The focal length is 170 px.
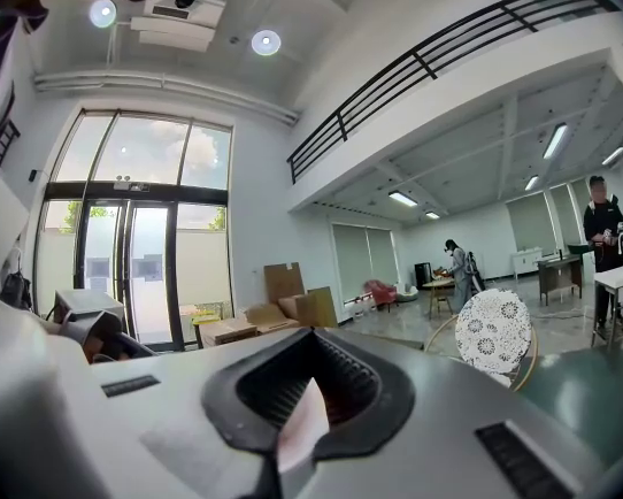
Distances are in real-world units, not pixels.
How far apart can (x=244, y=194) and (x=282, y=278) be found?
1630 millimetres

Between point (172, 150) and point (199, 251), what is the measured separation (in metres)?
1.99

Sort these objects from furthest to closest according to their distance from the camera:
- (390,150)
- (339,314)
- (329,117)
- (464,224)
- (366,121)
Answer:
(464,224) → (339,314) → (329,117) → (366,121) → (390,150)

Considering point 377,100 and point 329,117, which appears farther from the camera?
point 329,117

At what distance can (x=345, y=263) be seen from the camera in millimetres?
4290

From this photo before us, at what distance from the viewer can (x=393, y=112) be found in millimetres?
1518

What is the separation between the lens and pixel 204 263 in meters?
2.58

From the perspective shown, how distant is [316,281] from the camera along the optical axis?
3567 millimetres

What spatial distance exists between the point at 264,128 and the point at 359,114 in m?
2.31

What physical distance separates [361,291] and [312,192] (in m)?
3.01

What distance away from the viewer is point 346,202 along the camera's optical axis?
393.9 centimetres

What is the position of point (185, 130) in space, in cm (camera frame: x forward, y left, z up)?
(257.1, 251.7, 232.3)

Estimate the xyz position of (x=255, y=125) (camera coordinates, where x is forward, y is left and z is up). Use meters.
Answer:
(3.232, 1.251, 2.720)

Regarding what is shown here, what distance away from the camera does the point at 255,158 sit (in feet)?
10.28

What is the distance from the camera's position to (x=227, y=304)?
2679 mm

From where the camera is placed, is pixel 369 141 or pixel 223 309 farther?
pixel 223 309

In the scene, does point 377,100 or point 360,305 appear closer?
point 377,100

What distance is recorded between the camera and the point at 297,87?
2.99 m

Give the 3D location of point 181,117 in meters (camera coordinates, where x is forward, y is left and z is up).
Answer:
(2.489, 2.671, 2.627)

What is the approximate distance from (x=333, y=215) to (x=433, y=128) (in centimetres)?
294.9

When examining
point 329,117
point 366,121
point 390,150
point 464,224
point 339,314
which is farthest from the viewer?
point 464,224

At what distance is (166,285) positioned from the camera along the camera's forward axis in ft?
7.10

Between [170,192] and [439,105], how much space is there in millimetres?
3823
